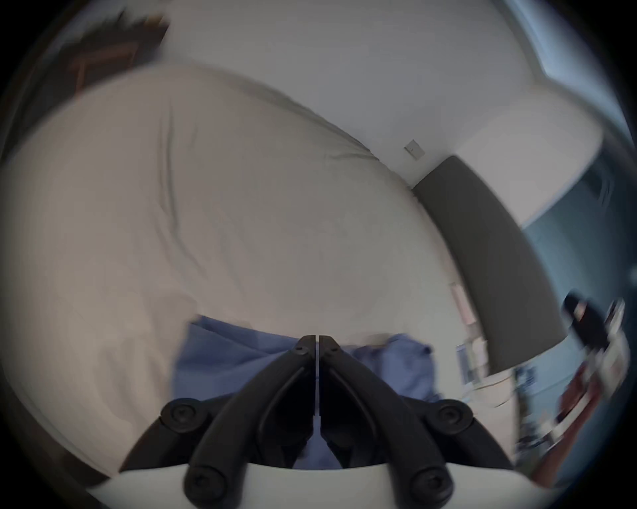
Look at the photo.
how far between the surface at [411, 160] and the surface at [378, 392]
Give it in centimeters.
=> 161.4
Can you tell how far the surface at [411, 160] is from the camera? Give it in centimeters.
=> 125.7
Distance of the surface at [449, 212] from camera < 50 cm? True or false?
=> false
